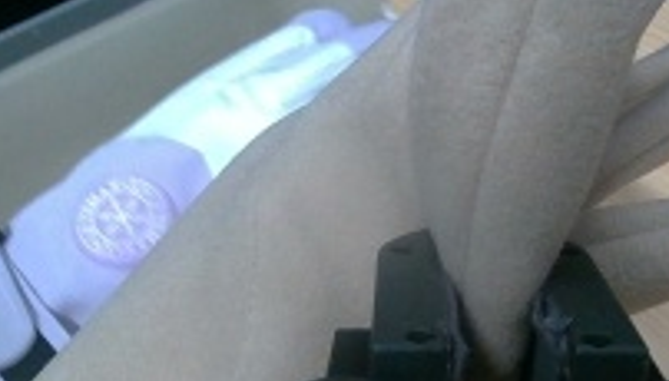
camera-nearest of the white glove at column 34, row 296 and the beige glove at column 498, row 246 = the beige glove
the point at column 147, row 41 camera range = 32 cm
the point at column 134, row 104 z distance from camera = 33 cm
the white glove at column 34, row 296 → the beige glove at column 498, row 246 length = 17 cm
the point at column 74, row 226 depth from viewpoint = 23 cm
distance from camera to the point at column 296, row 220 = 12 cm
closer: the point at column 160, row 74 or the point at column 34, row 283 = the point at column 34, row 283
